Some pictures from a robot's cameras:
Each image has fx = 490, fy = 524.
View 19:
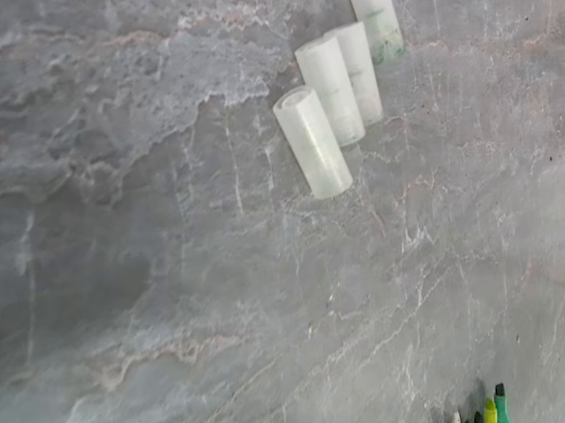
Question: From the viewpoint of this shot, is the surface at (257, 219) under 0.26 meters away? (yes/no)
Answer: yes

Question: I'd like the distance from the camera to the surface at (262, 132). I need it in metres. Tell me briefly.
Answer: 0.161 meters from the camera.

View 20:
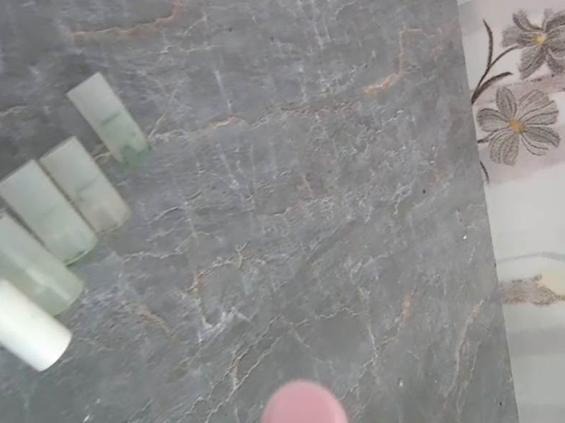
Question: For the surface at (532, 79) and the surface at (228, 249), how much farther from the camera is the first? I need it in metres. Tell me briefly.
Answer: 0.372 meters more distance.

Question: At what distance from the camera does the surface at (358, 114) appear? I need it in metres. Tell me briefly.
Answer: 0.375 meters or so.

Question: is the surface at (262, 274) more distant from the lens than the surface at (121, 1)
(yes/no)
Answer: yes

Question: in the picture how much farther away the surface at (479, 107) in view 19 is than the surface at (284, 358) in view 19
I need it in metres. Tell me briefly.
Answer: Something like 0.130 meters.

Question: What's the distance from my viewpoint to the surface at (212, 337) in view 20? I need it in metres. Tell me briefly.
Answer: Roughly 0.242 meters from the viewpoint.

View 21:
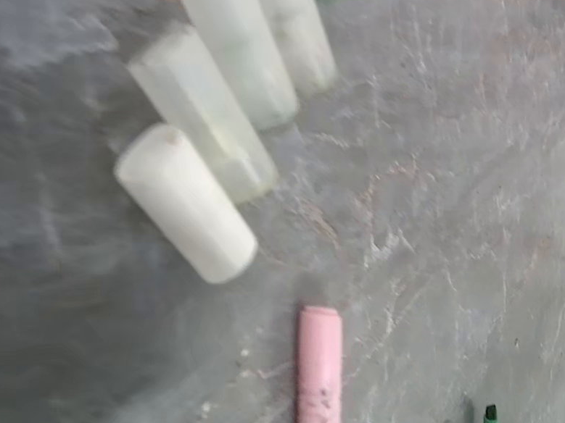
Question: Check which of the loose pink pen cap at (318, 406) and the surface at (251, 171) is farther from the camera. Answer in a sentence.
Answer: The loose pink pen cap at (318, 406), it's more distant.

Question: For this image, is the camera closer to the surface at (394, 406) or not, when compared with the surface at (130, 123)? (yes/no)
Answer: no

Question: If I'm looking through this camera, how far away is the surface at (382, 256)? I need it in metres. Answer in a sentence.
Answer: Its depth is about 0.180 meters.

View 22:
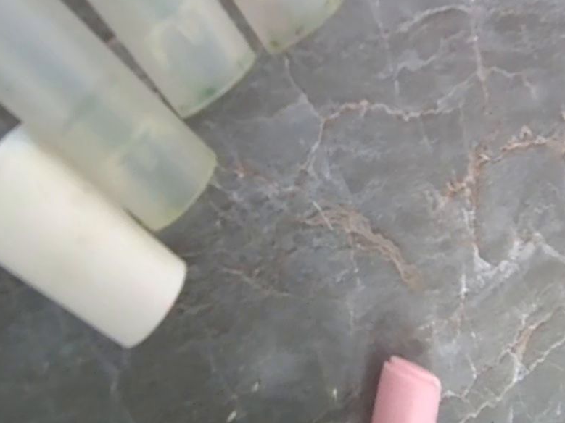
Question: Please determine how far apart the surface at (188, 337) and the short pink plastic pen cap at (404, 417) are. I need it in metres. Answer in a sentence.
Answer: I'd say 0.050 meters.

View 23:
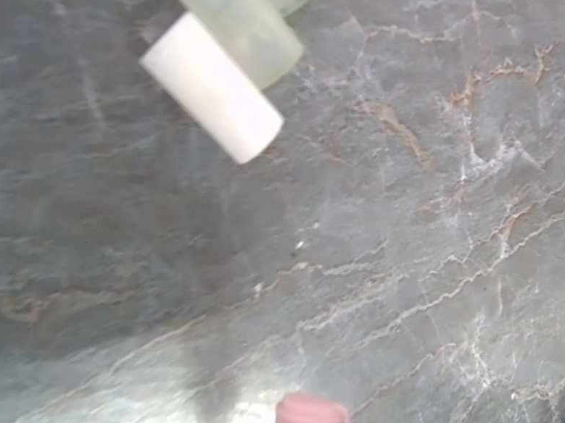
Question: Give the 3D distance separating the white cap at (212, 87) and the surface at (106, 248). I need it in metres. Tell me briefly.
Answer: Roughly 0.043 meters.

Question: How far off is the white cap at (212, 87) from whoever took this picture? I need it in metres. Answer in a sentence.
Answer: I'd estimate 0.106 meters.

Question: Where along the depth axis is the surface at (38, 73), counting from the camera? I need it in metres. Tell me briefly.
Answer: 0.105 meters or so.

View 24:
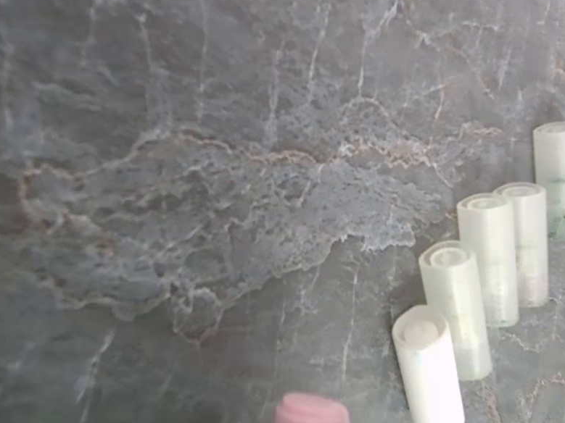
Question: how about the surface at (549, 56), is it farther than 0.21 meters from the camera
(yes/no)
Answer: no

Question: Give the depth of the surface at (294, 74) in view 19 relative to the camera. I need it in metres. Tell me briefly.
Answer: Somewhere near 0.172 meters.

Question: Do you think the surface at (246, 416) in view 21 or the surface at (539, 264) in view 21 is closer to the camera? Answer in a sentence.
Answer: The surface at (246, 416) in view 21 sits closer.

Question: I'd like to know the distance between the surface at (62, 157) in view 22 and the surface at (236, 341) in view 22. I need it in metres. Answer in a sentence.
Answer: The distance is about 0.046 meters.

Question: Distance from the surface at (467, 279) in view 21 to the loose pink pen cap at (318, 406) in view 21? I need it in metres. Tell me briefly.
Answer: Around 0.127 meters, point to point.

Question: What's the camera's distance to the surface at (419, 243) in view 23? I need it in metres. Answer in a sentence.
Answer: That's 0.150 meters.

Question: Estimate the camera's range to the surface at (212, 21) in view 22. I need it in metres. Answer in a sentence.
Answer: Its depth is about 0.069 meters.

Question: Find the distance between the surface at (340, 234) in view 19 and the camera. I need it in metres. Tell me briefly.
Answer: Maybe 0.195 meters.

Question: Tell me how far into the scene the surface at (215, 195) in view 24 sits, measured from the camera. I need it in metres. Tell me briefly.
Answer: About 0.099 meters from the camera.

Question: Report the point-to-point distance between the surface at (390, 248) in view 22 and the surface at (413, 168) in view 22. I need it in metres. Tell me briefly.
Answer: Around 0.017 meters.

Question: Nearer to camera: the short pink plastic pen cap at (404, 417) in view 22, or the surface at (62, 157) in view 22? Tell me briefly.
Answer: The surface at (62, 157) in view 22, it seems.

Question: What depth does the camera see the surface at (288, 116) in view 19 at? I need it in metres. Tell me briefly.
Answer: 0.160 meters.

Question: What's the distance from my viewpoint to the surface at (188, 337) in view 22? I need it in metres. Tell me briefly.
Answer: 0.091 meters.

